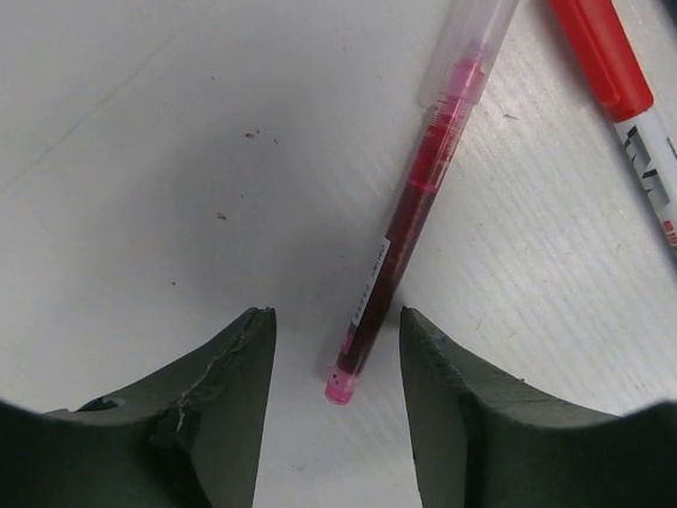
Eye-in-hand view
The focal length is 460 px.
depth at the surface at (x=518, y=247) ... 142 millimeters
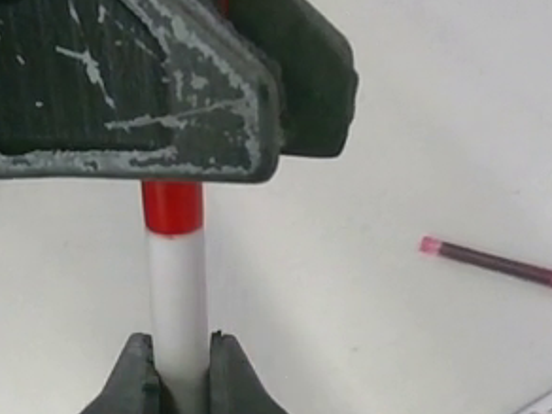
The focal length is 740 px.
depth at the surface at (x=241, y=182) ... 87 millimeters
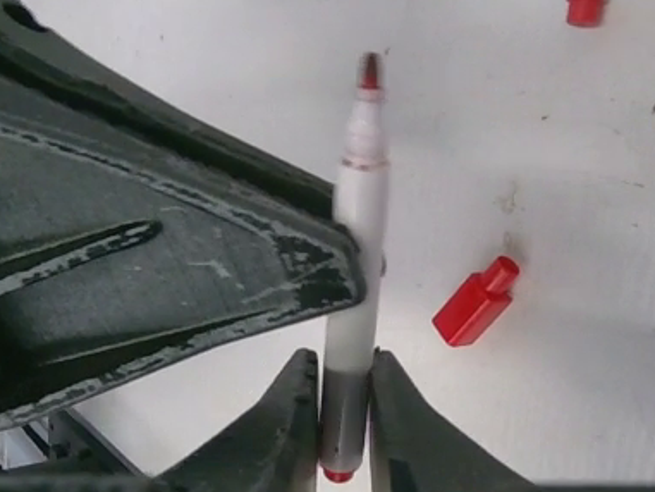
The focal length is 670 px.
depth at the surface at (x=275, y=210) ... 108 millimeters
